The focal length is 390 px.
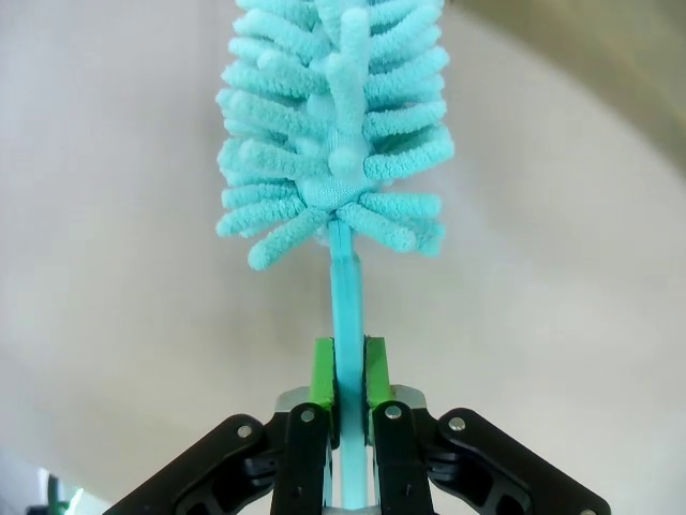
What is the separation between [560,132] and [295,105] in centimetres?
17.0

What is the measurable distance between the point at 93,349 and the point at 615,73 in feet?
1.292

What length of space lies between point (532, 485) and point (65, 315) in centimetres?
26.8

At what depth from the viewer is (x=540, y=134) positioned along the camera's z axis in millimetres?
200

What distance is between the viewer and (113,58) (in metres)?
0.175

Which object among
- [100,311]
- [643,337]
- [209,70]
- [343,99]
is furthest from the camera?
[643,337]

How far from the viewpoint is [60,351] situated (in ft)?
0.712

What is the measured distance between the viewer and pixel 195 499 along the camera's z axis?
3.05 inches

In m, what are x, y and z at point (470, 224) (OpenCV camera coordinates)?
(0.071, -0.022, 0.211)

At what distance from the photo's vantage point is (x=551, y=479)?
75 millimetres

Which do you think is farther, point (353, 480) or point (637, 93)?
point (637, 93)

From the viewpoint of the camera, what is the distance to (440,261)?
21.5cm

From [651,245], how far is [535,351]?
12.2 centimetres

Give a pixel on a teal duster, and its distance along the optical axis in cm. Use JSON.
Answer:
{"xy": [333, 141], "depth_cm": 11.8}

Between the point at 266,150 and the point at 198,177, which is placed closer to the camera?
the point at 266,150

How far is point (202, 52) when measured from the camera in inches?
7.07

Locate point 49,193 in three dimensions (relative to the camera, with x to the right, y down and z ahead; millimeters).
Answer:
(-184, -44, 191)

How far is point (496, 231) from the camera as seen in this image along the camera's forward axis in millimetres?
213
